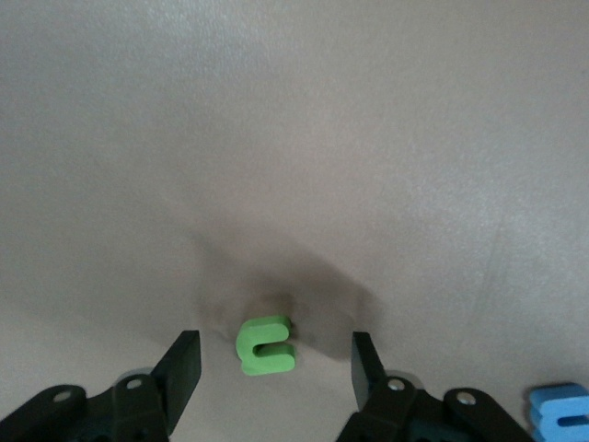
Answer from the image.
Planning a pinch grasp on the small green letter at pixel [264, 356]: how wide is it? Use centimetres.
2.1 cm
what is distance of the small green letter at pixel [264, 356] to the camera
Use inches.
6.0 in
